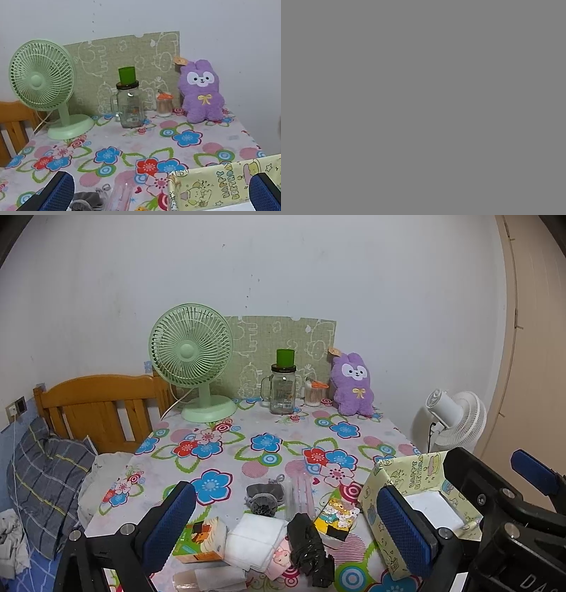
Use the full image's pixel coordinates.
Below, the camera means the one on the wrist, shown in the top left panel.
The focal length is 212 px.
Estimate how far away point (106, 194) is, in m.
0.39
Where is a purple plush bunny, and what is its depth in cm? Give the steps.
Position in the image: (201, 93)
Edge pixels: (182, 95), (219, 89)
Apparent span = sqrt((219 - 182)^2 + (95 - 89)^2) = 37 px
Physical span: about 12.4 cm
Distance from the camera = focal length * physical span / apparent span = 212 * 12.4 / 37 = 71.0 cm
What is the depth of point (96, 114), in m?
0.80
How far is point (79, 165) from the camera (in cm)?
49.2
